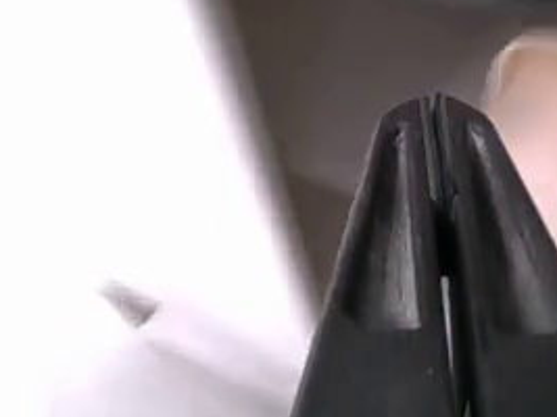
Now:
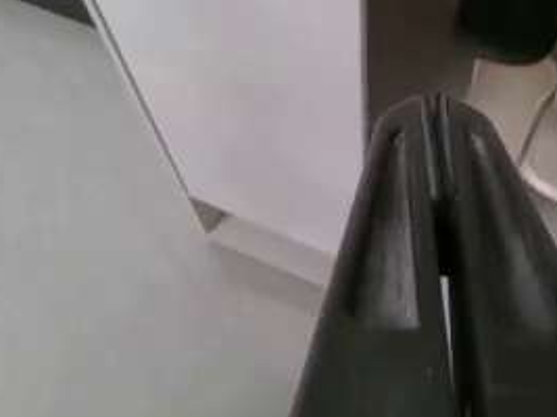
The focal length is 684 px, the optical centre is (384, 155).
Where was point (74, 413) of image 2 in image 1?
out of view
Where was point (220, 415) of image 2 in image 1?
out of view
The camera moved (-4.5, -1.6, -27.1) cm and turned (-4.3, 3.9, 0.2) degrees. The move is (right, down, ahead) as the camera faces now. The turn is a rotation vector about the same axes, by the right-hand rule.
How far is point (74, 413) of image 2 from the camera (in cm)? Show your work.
In image 1: out of view, so can't triangulate
Depth ~ 101.9 cm
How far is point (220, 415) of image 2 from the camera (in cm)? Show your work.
In image 1: out of view, so can't triangulate
Depth ~ 102.2 cm
